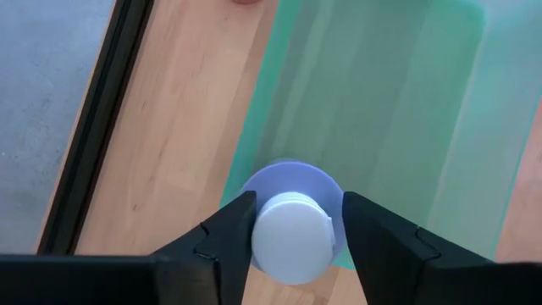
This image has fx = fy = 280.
How long is a straight line from the fingertips to the white cap in inches?
0.8 inches

